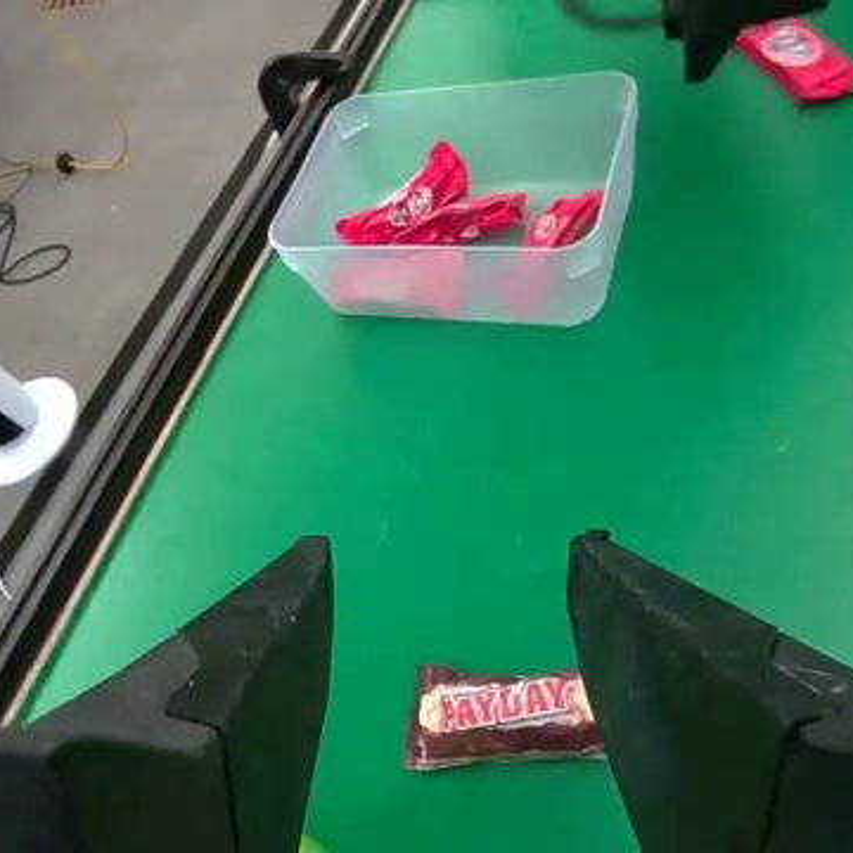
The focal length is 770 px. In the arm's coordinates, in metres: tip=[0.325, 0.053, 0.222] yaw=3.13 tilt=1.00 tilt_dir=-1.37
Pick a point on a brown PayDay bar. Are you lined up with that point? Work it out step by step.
Brown PayDay bar: at (503, 714)
Going straight down, the gripper lands at: (605, 817)
Error right in the image: about -0.031 m
Error up in the image: about 0.035 m
Image right, in the arm's axes = (cos(yaw), sin(yaw)) = (cos(3.13), sin(3.13)) = (-1.000, 0.012)
Image up, in the arm's axes = (-sin(yaw), cos(yaw)) = (-0.012, -1.000)
Move = error right * image right + error up * image up = -0.031 * (-1.000, 0.012) + 0.035 * (-0.012, -1.000) = (0.031, -0.035) m
Goal = tip + move = (0.325, 0.053) + (0.031, -0.035) = (0.356, 0.018) m
Length of the move = sqrt(0.031^2 + (-0.035)^2) = 0.047 m
Lined up (within 0.02 m)? 0.047 >= 0.02, so no
